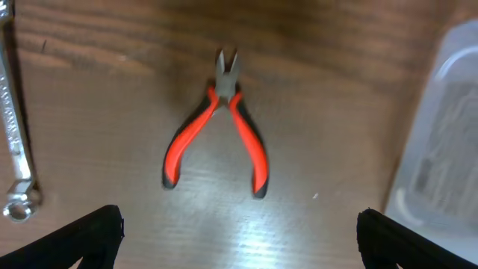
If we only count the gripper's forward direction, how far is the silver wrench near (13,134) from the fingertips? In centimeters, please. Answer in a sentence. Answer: The axial distance from the jaws to the silver wrench near (13,134) is 8.9 centimeters.
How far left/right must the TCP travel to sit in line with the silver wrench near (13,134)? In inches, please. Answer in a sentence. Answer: The arm's lateral step to align the jaws with the silver wrench near (13,134) is 6.6 inches to the left.
